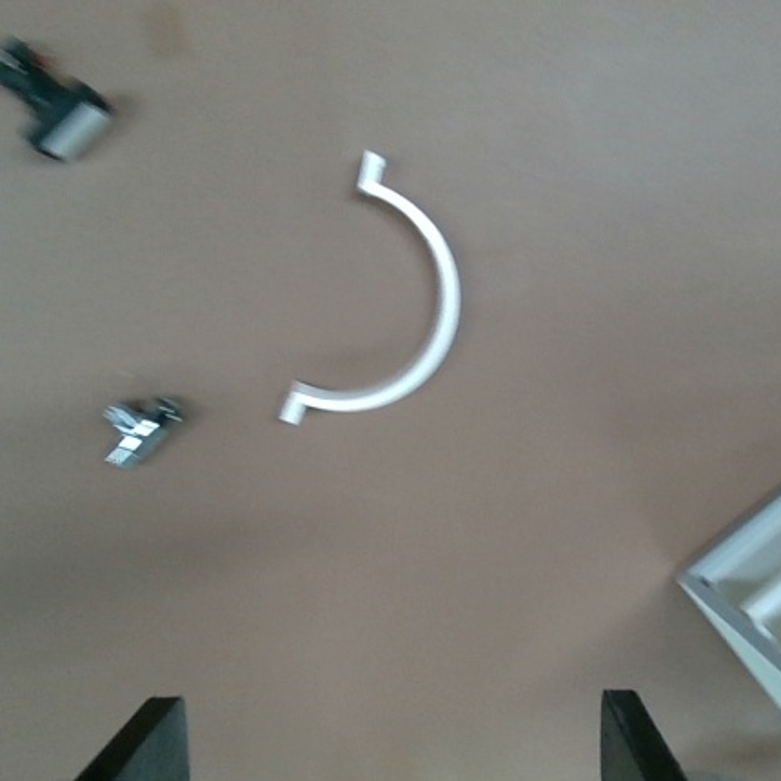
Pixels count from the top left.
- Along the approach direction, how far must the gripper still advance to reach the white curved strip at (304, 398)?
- 34.6 centimetres
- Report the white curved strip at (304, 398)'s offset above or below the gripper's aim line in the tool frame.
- up by 6.4 centimetres
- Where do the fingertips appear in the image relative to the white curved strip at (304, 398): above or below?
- below
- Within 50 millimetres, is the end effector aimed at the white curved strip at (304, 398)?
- no
